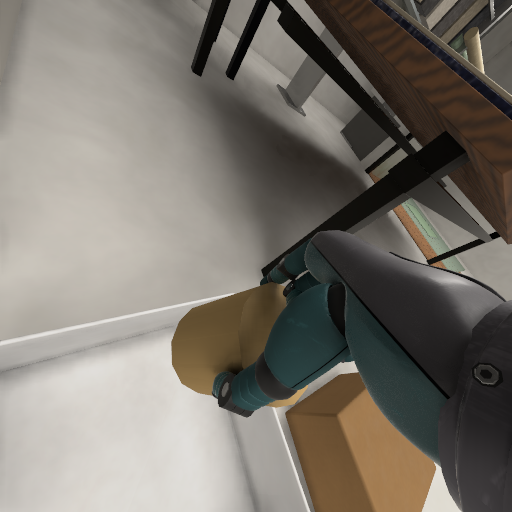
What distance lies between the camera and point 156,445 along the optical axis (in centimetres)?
48.3

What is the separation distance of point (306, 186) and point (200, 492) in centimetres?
179.3

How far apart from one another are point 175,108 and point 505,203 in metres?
1.482

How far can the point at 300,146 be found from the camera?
2189mm

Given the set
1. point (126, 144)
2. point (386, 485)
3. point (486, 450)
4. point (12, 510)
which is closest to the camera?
point (486, 450)

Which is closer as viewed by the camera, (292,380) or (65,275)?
(292,380)

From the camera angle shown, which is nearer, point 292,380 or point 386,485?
point 292,380

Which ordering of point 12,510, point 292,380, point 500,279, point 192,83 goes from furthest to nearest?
point 500,279 > point 192,83 > point 12,510 > point 292,380

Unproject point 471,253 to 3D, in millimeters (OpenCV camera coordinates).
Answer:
(4954, -57, 4802)

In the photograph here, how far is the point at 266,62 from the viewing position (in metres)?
3.262

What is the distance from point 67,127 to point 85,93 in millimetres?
257

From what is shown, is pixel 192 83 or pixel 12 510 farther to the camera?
pixel 192 83

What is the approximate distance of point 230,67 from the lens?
1905 millimetres

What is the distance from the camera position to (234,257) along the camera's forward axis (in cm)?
91.2

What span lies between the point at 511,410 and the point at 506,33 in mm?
7852

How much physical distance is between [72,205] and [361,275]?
0.840 metres

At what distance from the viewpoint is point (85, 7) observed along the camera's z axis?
119.1 cm

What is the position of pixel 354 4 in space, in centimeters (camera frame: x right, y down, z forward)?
(24.9, -63.5, 52.8)

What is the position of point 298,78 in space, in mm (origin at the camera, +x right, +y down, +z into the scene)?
(566, -2363, 2781)

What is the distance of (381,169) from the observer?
3.672 m

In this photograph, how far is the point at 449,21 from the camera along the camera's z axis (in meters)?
2.533

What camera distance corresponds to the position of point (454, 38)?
2738 millimetres

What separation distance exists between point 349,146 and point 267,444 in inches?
175.65
